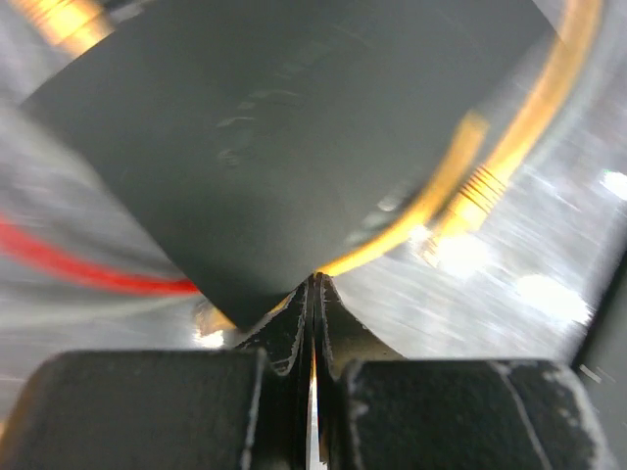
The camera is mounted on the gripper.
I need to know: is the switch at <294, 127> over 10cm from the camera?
yes

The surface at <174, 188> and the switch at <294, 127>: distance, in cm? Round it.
Roughly 6cm.

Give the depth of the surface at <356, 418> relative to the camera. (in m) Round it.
It's roughly 0.03m from the lens.

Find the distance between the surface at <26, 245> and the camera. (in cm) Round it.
15cm.

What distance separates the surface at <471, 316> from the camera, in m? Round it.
Roughly 0.18m.

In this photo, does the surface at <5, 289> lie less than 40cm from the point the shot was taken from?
yes

